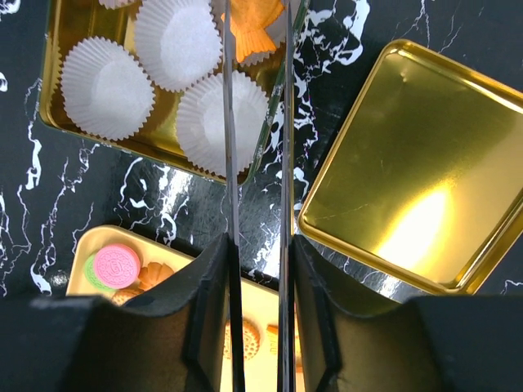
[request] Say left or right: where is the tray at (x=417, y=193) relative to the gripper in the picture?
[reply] right
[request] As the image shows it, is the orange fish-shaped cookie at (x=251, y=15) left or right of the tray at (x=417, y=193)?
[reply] left
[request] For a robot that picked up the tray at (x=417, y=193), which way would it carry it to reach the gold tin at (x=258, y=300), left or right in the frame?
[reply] left
